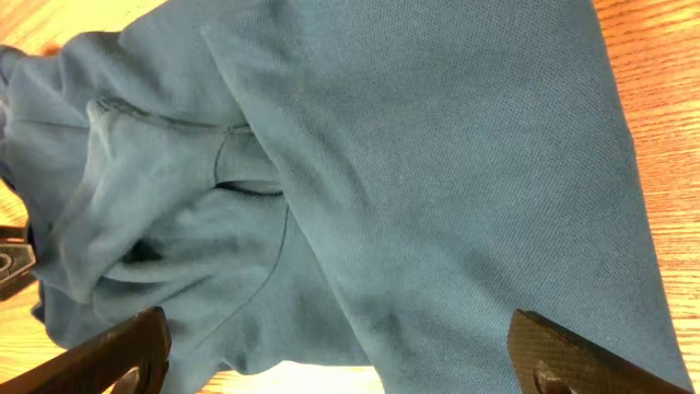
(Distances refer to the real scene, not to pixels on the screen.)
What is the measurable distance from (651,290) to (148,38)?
289mm

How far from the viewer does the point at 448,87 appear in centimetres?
14.1

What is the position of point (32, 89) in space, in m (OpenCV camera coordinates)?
(-0.221, -0.075, 0.247)

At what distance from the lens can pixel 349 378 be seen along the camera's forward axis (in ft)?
0.75

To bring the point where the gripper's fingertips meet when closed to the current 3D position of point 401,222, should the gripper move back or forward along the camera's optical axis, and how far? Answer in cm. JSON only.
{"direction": "forward", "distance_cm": 6.3}

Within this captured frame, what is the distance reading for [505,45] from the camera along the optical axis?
5.04 inches

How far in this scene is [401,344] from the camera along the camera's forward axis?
0.17 metres

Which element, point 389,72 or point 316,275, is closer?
point 389,72

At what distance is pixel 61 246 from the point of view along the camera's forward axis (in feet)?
0.88

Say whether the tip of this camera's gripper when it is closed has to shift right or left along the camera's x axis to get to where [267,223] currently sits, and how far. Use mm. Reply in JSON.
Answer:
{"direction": "left", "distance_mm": 47}

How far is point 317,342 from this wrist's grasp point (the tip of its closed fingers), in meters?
0.14

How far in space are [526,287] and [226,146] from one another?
163 mm

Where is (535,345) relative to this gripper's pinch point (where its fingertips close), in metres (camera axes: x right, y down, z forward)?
(0.045, 0.001, -0.011)

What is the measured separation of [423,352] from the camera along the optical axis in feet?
0.56

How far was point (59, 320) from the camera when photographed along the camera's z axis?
0.991 feet

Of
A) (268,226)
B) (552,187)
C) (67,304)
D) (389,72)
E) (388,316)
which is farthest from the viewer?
(67,304)

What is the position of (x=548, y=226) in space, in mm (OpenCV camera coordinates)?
(76, 11, 132)

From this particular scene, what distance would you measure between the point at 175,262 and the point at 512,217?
206 millimetres

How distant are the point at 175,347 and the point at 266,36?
0.739 ft

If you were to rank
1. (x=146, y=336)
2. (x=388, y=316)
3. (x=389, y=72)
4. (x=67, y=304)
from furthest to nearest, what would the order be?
(x=67, y=304)
(x=388, y=316)
(x=389, y=72)
(x=146, y=336)

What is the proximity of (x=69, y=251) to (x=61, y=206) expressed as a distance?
0.124 feet

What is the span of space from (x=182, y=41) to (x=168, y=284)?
0.521 feet

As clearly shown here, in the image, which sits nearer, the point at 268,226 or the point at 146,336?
the point at 146,336

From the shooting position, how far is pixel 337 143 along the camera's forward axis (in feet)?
0.54

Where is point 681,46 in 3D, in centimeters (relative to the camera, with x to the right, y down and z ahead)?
(12.9, -5.7, 13.6)

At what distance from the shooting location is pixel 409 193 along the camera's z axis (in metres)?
0.15

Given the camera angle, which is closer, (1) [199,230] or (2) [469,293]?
(2) [469,293]
